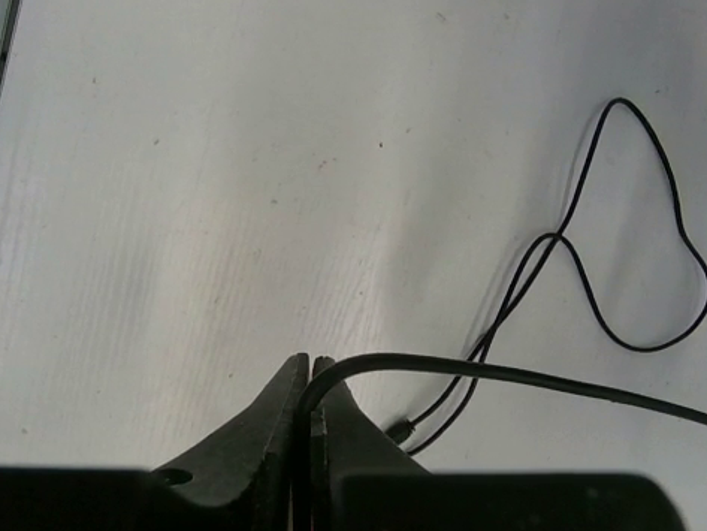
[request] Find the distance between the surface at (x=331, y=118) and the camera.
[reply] 32.4 cm
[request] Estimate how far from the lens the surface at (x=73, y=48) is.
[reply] 27.4 cm
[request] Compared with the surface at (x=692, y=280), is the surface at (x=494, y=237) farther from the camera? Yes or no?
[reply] no
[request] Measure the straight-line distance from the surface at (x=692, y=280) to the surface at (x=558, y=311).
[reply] 12.6 cm
